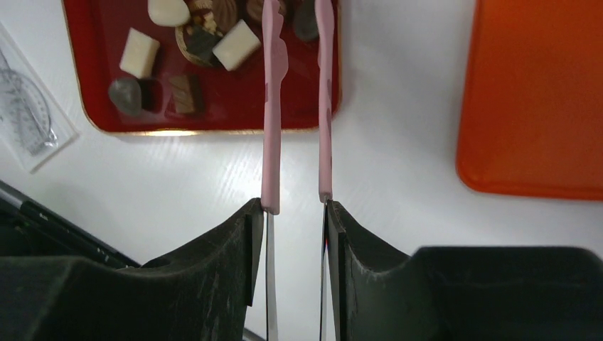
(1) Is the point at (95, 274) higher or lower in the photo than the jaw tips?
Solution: In the photo, the point at (95, 274) appears lower than the jaw tips.
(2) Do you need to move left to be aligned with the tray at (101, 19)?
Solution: Yes
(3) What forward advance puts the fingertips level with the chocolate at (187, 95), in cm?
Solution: The axial distance from the jaws to the chocolate at (187, 95) is 14.0 centimeters.
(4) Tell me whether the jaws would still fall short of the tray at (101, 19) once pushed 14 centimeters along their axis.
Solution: Yes
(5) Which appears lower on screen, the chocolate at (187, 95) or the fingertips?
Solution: The fingertips are lower in the 2D image.
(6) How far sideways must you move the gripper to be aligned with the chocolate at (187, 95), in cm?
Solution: Centering the tool tip on the chocolate at (187, 95) calls for a sideways translation of 10.0 centimeters left.
